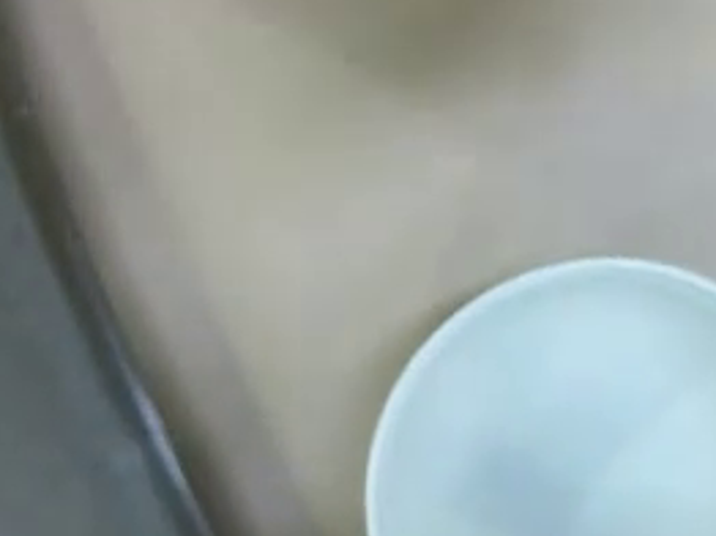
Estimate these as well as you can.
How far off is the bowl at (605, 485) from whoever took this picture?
248 mm

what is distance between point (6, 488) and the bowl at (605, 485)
166 mm

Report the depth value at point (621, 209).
257 mm

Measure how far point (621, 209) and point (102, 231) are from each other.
140 mm

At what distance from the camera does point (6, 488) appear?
266 mm

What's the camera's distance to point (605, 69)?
257 mm

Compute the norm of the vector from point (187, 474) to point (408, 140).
105 mm

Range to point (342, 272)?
263 mm

